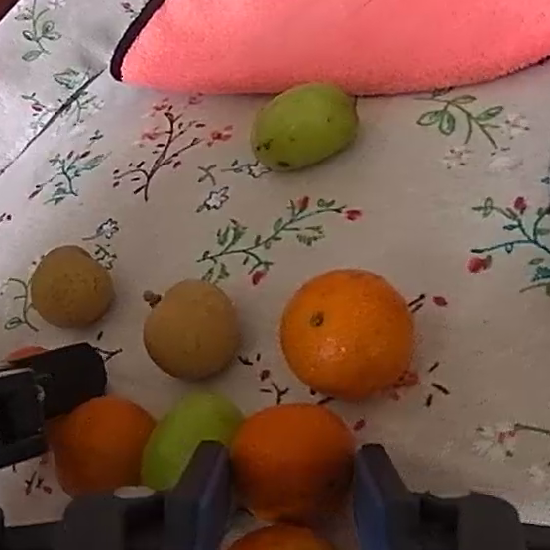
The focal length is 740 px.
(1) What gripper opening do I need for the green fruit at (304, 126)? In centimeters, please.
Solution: 3.4 cm
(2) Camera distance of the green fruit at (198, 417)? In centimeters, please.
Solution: 18.3 cm
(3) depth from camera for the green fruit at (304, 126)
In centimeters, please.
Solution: 23.5 cm
